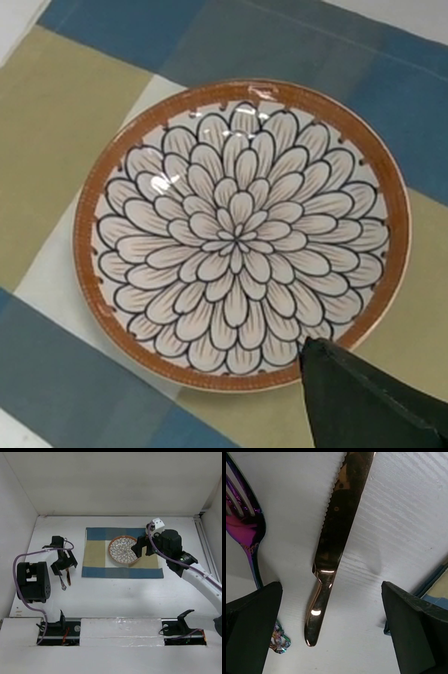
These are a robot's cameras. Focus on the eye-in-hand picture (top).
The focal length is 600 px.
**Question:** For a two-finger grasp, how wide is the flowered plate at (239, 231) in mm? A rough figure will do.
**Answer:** 203mm

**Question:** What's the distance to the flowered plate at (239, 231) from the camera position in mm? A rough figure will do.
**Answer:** 389mm

